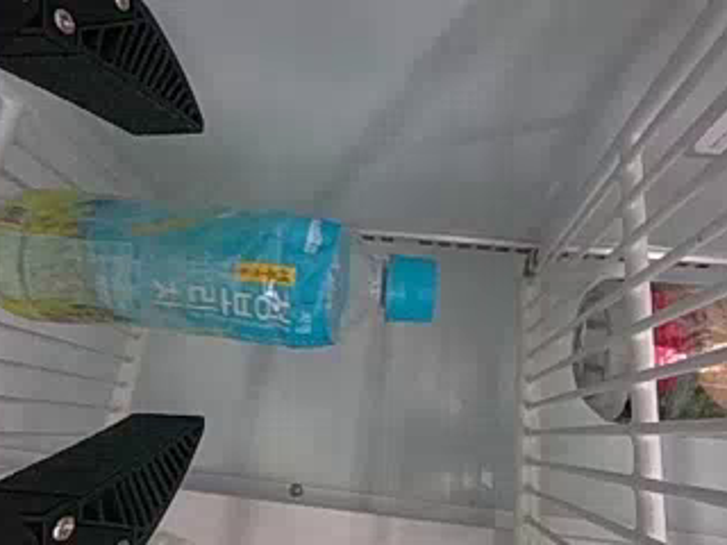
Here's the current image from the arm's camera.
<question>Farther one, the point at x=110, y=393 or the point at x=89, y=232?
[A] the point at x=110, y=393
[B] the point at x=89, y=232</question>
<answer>[A]</answer>
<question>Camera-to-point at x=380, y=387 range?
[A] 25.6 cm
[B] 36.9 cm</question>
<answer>[B]</answer>
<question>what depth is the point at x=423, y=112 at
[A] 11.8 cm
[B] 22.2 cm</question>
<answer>[B]</answer>
